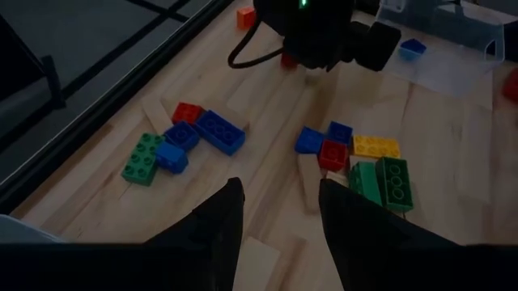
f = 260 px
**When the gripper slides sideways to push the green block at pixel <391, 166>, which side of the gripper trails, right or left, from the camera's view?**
left

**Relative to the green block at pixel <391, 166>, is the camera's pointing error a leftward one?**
yes

